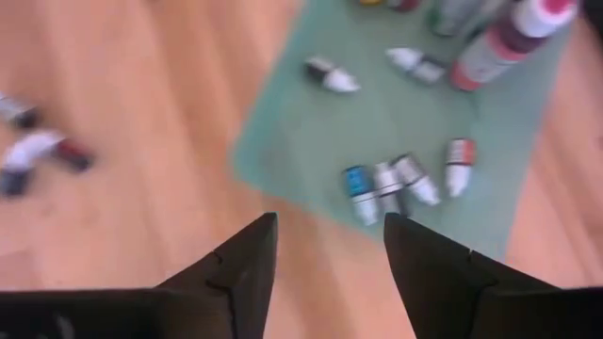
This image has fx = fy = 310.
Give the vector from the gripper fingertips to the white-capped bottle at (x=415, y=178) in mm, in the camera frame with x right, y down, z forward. (81, -13, 139)
